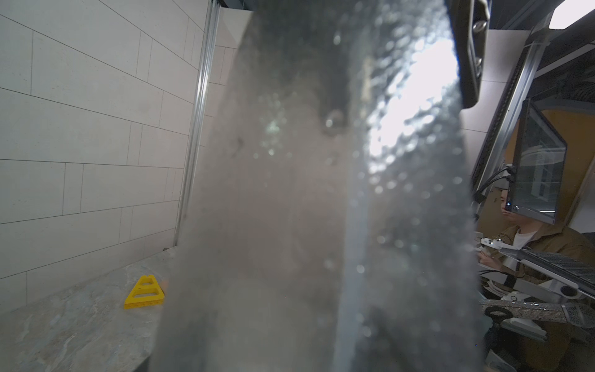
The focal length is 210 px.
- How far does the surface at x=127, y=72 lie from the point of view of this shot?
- around 23.1 inches
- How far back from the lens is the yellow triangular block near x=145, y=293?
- around 24.1 inches
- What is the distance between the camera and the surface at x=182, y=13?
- around 27.2 inches
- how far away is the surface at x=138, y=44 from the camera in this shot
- around 23.4 inches
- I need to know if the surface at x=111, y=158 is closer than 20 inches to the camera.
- no
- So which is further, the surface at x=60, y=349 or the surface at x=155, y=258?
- the surface at x=155, y=258
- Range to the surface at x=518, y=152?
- around 18.8 inches
